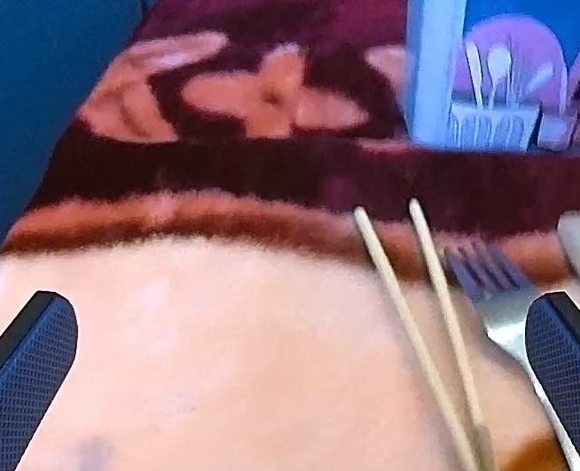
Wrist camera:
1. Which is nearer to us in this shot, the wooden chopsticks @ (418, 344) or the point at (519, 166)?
Looks like the wooden chopsticks @ (418, 344).
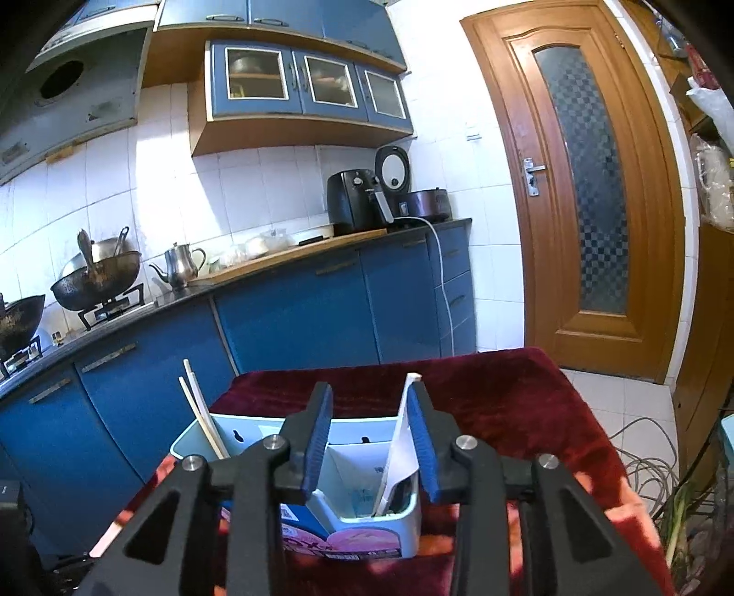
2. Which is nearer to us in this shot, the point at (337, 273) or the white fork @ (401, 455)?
Looks like the white fork @ (401, 455).
